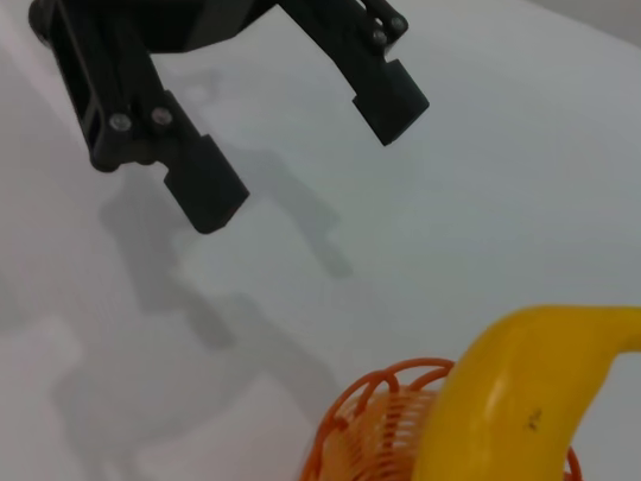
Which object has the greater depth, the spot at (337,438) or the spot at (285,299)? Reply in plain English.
The spot at (285,299).
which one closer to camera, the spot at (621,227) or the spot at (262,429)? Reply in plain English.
Pretty sure it's the spot at (262,429).
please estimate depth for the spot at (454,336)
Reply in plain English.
Roughly 32.9cm.
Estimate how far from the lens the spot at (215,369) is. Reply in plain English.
The depth is 27.3cm.
